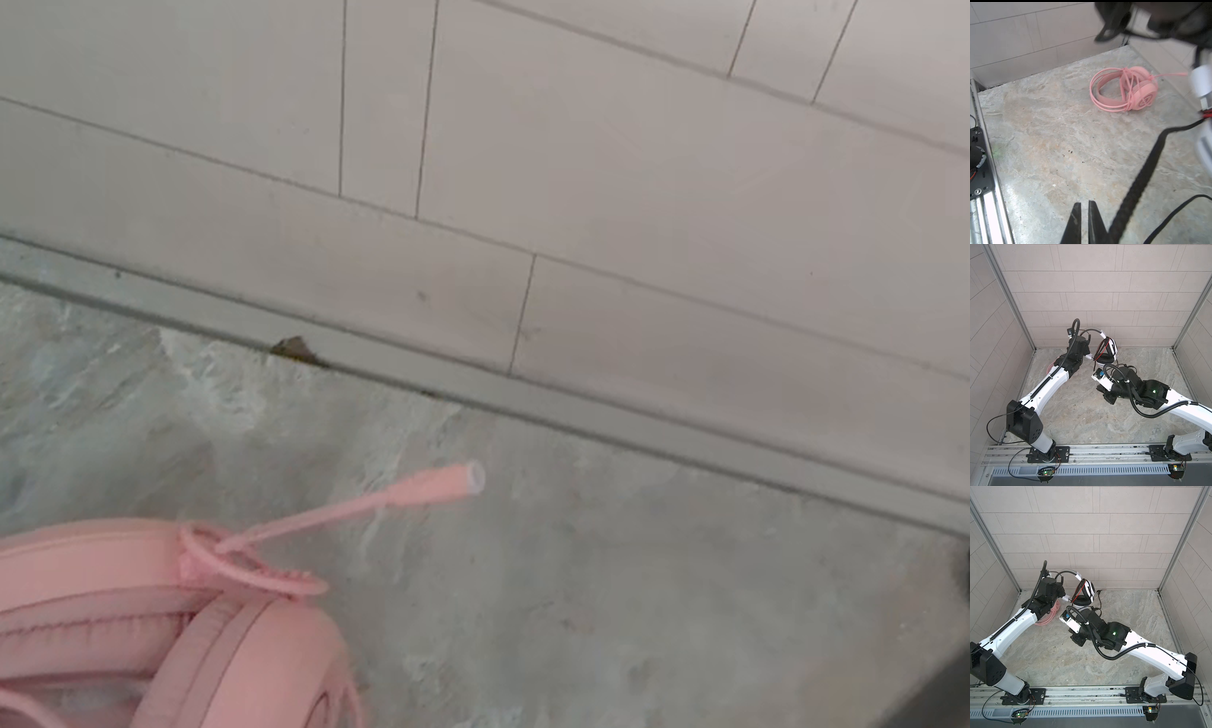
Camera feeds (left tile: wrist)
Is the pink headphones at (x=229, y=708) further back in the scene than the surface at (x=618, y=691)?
no

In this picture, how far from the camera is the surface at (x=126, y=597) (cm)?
34.8 cm

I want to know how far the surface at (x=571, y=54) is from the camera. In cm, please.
40.5 cm

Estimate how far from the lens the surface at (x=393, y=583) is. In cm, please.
46.0 cm

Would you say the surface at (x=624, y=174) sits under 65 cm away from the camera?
yes

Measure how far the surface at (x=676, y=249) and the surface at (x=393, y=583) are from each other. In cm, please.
19.3 cm

